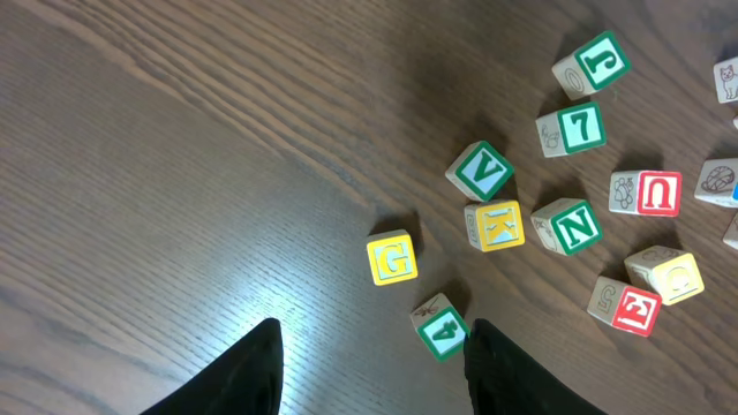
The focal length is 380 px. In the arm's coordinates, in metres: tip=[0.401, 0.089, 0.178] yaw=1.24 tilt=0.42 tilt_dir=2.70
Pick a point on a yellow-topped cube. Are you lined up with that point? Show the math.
Yellow-topped cube: pixel (390, 251)
Where the gripper would land: (357, 244)
Gap right in the image ≈ 0.022 m
Gap up in the image ≈ -0.001 m
Image right, in the arm's axes = (cos(yaw), sin(yaw)) = (cos(1.24), sin(1.24)) = (0.325, 0.946)
Image up, in the arm's axes = (-sin(yaw), cos(yaw)) = (-0.946, 0.325)
Move = gap right × image right + gap up × image up = 0.022 × (0.325, 0.946) + (-0.001) × (-0.946, 0.325) = (0.008, 0.020) m
New position = tip + move = (0.401, 0.089) + (0.008, 0.020) = (0.409, 0.109) m
Distance to move = √(0.008² + 0.020²) = 0.022 m
Lined up (within 0.02 m)? 0.022 ≥ 0.02, so no
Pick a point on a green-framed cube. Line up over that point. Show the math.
Green-framed cube: pixel (480, 171)
Where the gripper would land: (357, 244)
Gap right in the image ≈ 0.081 m
Gap up in the image ≈ 0.053 m
Image right, in the arm's axes = (cos(yaw), sin(yaw)) = (cos(1.24), sin(1.24)) = (0.325, 0.946)
Image up, in the arm's axes = (-sin(yaw), cos(yaw)) = (-0.946, 0.325)
Move = gap right × image right + gap up × image up = 0.081 × (0.325, 0.946) + 0.053 × (-0.946, 0.325) = (-0.024, 0.094) m
New position = tip + move = (0.401, 0.089) + (-0.024, 0.094) = (0.377, 0.183) m
Distance to move = √((-0.024)² + 0.094²) = 0.097 m
Lined up to begin with (within 0.02 m)? 0.097 ≥ 0.02, so no
